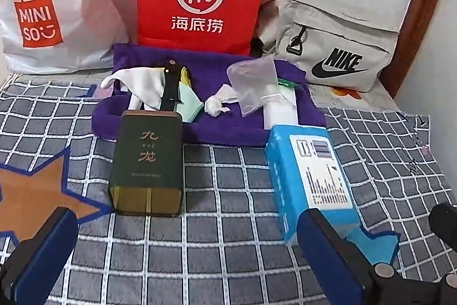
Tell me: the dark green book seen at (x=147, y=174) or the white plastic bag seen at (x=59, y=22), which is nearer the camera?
the dark green book
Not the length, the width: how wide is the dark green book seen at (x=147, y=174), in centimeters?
7.7 cm
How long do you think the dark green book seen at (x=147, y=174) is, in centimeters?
12.8 cm
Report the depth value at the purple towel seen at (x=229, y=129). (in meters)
0.395 m
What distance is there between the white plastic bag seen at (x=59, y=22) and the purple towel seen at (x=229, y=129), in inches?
12.4 in
